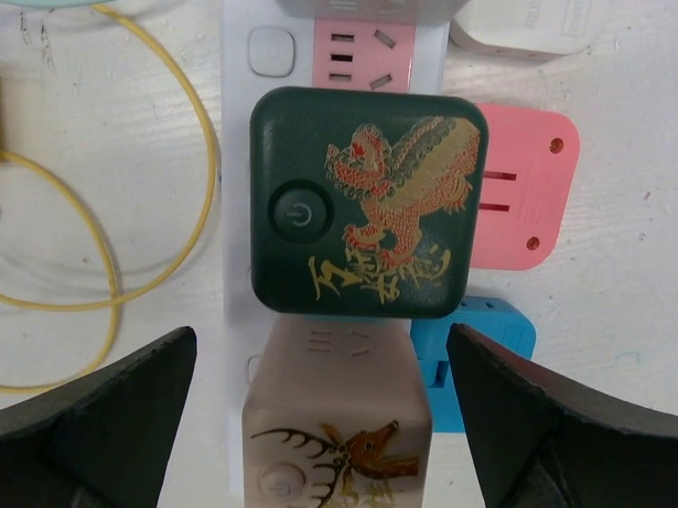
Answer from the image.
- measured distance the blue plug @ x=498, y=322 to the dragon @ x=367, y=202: 0.113 meters.
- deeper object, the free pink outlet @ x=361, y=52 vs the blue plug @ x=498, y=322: The blue plug.
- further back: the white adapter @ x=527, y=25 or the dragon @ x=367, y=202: The white adapter.
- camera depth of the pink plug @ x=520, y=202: 0.169 meters.
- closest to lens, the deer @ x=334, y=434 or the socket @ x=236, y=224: The deer.
